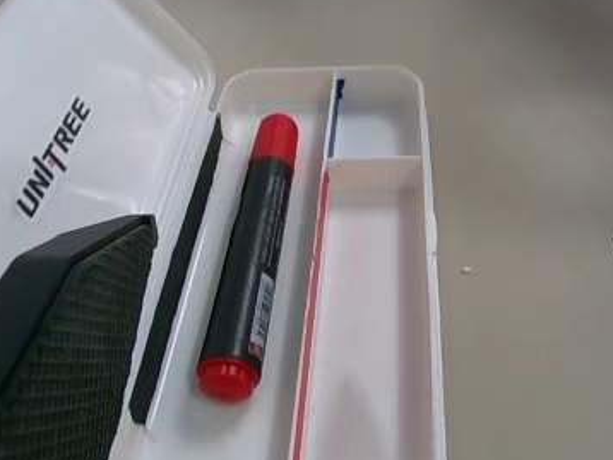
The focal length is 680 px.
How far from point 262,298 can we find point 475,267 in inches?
2.72

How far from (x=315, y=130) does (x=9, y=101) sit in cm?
12.0

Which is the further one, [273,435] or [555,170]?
[555,170]

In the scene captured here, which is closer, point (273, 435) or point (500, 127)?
point (273, 435)

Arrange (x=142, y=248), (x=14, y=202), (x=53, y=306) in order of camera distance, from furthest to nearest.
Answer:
1. (x=14, y=202)
2. (x=142, y=248)
3. (x=53, y=306)

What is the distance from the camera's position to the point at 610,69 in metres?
0.283

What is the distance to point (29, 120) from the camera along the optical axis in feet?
0.582

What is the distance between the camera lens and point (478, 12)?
12.69 inches

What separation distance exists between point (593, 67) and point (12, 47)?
0.230m

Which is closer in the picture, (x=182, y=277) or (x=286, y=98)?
(x=182, y=277)

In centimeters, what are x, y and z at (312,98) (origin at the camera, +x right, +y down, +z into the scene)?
(0.3, -5.4, 27.4)

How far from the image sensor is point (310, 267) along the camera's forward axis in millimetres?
221

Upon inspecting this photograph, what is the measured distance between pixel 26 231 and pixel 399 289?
10.8 centimetres

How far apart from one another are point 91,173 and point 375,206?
0.317 ft

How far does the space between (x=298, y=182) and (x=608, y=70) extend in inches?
5.79

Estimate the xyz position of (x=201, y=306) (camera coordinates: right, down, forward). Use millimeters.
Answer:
(-31, 23, 203)

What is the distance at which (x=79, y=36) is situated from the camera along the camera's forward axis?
202 mm

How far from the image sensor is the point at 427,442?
0.175m

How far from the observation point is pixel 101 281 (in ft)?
0.272

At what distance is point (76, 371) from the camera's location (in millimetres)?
75

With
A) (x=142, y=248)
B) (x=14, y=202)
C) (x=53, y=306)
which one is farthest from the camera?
(x=14, y=202)

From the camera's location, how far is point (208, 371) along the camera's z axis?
183 millimetres

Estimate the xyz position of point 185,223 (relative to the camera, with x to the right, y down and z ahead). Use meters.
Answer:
(-0.038, -0.002, 0.215)
